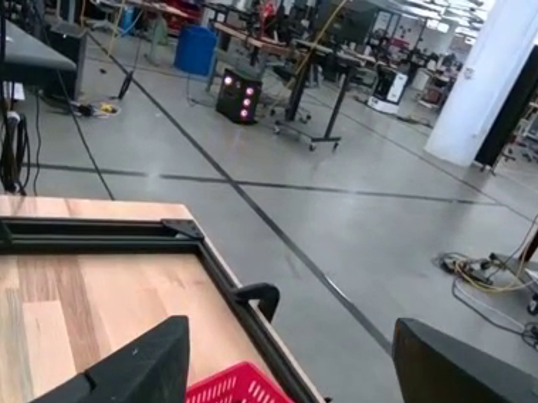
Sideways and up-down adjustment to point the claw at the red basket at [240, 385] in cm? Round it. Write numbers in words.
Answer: Two centimetres to the left, twenty-five centimetres down.
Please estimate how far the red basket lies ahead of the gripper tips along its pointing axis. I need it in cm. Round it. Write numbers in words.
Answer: Thirty-two centimetres.
